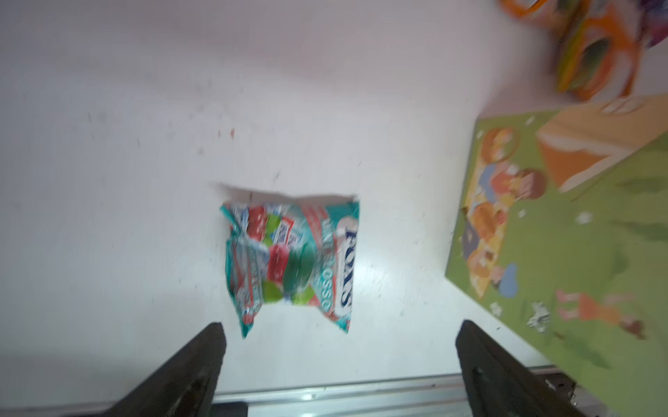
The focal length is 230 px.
> Estimate the camera's range to the spot at (313,141). I need it in millimetres. A rough figure will do.
around 260 mm
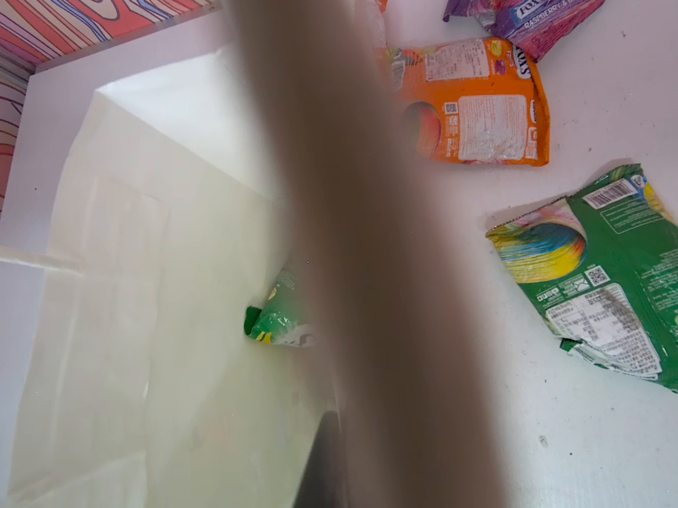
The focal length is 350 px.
> Estimate the camera's range to the spot at (523,195). I need it in millimetres. A rough figure will do.
around 329 mm
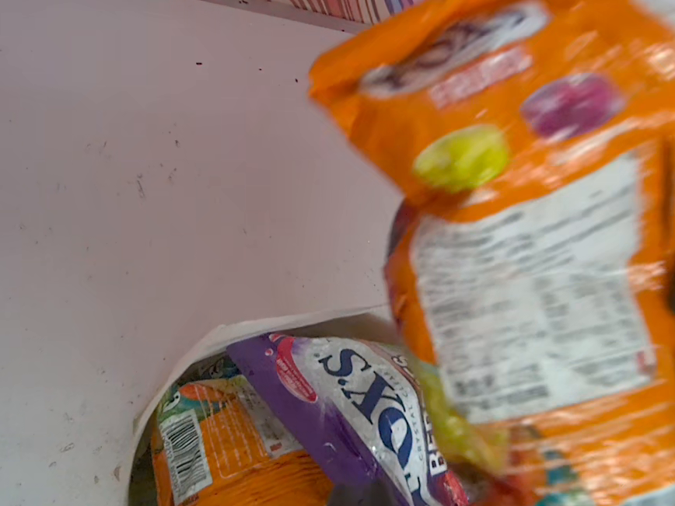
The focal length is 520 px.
> Estimate the camera's range to the spot at (452,357). I need it in millimetres. A rough figure will do.
around 125 mm
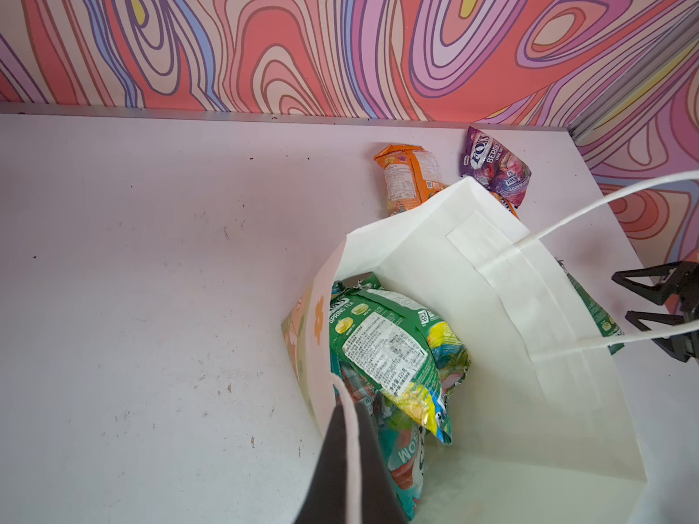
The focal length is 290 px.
> Estimate the camera's range to the spot at (151,247). I need it in millimetres. A rough figure will do.
around 400 mm
